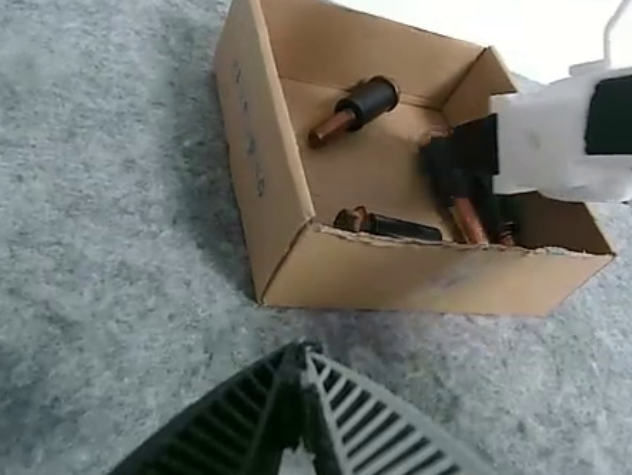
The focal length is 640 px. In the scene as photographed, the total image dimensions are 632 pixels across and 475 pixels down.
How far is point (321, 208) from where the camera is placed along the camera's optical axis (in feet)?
0.961

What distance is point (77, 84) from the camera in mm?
287

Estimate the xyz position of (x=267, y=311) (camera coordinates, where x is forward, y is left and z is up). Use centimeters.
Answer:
(24.5, 1.9, -2.8)

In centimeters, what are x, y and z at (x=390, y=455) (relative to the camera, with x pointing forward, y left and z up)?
(9.5, -1.1, -3.3)

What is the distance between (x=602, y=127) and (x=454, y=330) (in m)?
0.103

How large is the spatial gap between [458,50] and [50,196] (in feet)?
0.749

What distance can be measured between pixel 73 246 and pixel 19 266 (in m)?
0.019

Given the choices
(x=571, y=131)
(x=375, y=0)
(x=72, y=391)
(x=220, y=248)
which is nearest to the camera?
(x=72, y=391)

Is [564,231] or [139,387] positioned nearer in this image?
[139,387]

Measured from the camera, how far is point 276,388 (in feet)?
0.384

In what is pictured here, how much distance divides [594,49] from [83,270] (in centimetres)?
39.3

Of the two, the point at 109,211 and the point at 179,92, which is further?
the point at 179,92

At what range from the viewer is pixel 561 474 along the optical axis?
247 mm

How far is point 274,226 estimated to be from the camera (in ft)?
0.760

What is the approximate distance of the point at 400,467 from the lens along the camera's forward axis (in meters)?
0.092

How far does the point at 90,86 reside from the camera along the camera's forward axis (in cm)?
29.0

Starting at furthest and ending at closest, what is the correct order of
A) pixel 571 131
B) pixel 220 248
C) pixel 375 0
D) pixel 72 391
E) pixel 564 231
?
pixel 375 0, pixel 564 231, pixel 220 248, pixel 571 131, pixel 72 391

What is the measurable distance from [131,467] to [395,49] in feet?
0.969

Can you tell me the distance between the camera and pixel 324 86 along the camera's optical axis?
357mm

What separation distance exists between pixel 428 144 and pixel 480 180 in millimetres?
36

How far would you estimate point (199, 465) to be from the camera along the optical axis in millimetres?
95

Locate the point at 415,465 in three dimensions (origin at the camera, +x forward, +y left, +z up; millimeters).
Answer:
(92, -15, -33)

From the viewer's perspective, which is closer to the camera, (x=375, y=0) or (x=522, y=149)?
(x=522, y=149)
